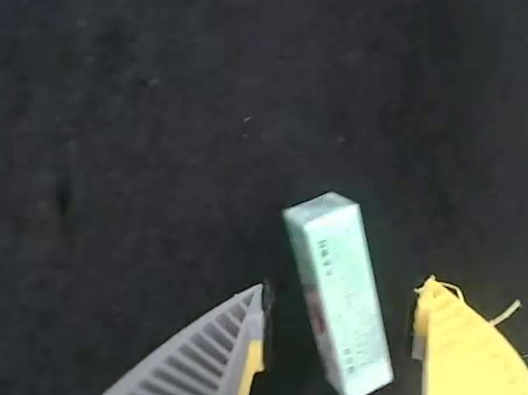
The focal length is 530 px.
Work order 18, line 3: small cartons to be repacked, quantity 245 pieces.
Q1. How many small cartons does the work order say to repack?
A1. The work order says to repack 245 pieces.

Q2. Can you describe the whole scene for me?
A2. A pale green, box-shaped object lies on a dark surface between two gripper fingers. The finger on the left is grey and ribbed with some yellow on it, and the one on the right is yellow. The rest of the surface is mostly bare, with a few tiny specks.

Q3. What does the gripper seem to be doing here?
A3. Picking up a small box

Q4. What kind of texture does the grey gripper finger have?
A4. It has a row of ridges or slots along it.

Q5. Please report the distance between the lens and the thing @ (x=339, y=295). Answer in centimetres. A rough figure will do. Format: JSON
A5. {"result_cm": 15}

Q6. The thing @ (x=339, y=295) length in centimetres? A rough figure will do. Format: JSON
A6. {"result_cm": 6}

